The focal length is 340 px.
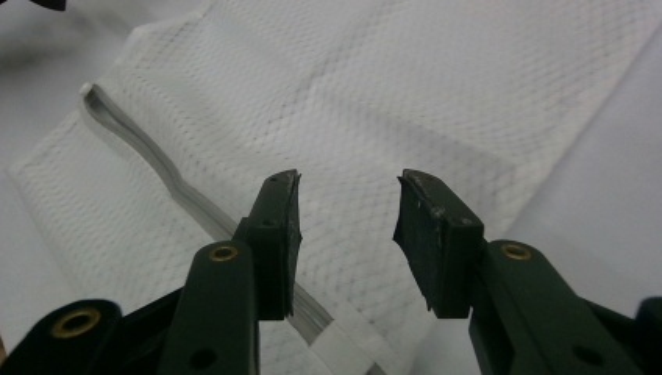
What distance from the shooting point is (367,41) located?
22.2 cm

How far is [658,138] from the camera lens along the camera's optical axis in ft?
0.510

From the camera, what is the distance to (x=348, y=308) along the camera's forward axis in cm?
14.8

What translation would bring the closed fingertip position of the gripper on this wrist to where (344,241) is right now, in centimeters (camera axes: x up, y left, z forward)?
(-1.7, 0.2, 4.9)

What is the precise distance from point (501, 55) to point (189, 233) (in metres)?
0.202

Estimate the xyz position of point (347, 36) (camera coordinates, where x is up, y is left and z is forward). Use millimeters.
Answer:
(102, -12, 227)

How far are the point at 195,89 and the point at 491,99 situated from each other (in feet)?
0.621

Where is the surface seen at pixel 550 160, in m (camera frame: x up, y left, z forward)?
(0.013, -0.104, 0.158)

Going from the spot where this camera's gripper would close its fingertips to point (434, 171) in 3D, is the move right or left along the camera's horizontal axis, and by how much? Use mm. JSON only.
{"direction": "right", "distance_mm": 44}

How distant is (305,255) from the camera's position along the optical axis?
16.3cm

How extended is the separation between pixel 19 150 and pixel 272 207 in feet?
0.946

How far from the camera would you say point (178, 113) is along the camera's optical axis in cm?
20.9

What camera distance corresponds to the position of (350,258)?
0.517 feet

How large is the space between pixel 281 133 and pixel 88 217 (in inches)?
5.32

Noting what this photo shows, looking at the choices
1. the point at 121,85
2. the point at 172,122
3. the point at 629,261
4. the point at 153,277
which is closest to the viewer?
the point at 629,261

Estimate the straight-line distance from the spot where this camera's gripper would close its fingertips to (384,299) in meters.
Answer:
0.055

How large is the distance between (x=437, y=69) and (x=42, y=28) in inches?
15.64

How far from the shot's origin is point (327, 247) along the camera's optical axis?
0.532ft

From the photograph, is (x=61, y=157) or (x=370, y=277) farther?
(x=61, y=157)

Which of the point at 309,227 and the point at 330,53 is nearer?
the point at 309,227

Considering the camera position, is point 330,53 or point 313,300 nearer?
point 313,300

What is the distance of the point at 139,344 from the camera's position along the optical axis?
61mm

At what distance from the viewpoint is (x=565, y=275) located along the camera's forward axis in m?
0.138

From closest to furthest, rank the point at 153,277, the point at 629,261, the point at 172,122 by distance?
1. the point at 629,261
2. the point at 153,277
3. the point at 172,122

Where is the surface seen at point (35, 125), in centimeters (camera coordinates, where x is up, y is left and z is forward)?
(5.1, 23.8, 27.2)

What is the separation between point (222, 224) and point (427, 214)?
0.415 feet

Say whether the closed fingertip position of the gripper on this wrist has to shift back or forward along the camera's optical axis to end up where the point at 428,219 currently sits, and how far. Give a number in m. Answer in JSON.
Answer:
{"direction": "back", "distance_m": 0.029}
